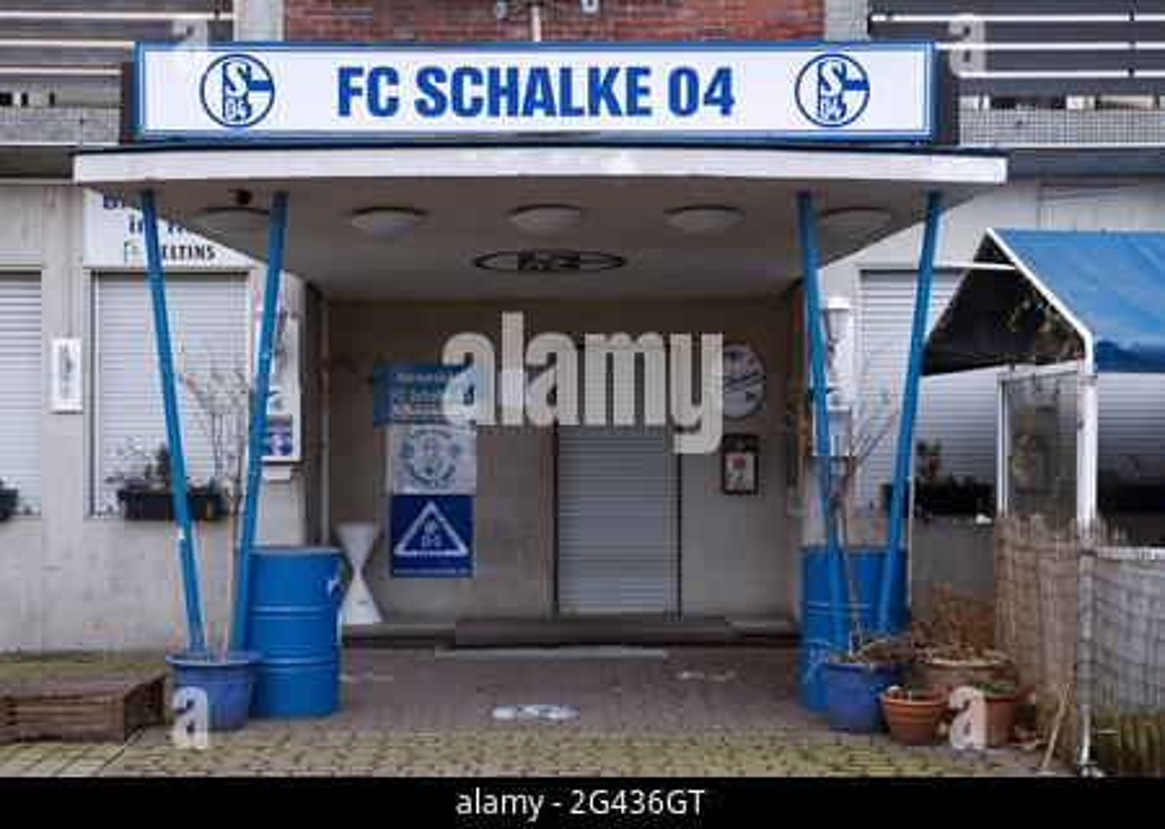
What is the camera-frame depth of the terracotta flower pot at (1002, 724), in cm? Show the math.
Edge pixels: (1000, 693), (1001, 746)
Real span across the line of sight ≈ 29.1 cm
Apparent span = √((1001 - 1000)² + (746 - 693)²) = 53 px
Focal length ≈ 1510 px
Depth = focal length × real span / apparent span = 1510 × 29.1 / 53 = 829.1 cm
